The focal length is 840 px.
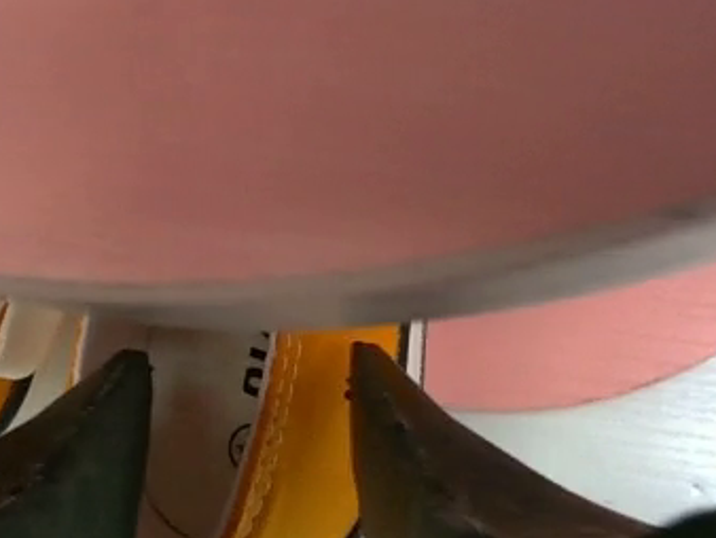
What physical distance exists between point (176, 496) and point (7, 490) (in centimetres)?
6.9

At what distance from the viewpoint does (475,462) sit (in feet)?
0.31

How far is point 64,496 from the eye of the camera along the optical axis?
0.09 m

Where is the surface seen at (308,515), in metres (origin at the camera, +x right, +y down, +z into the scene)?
(-0.009, 0.045, 0.152)

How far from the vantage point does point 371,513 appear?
0.13 metres

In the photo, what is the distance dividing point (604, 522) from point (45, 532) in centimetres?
5.5

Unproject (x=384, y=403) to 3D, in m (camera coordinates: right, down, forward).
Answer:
(0.003, 0.018, 0.115)

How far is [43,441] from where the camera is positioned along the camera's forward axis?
97 millimetres

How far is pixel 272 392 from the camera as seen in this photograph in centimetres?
13.8

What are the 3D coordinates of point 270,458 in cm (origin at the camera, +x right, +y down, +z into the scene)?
(-1.5, 3.1, 13.8)

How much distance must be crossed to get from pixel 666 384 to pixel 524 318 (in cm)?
4.4

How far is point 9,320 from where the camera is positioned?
0.18 meters

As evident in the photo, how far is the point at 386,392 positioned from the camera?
119 mm

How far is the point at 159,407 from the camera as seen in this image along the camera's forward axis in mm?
153

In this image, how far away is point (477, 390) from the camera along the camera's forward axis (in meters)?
0.20
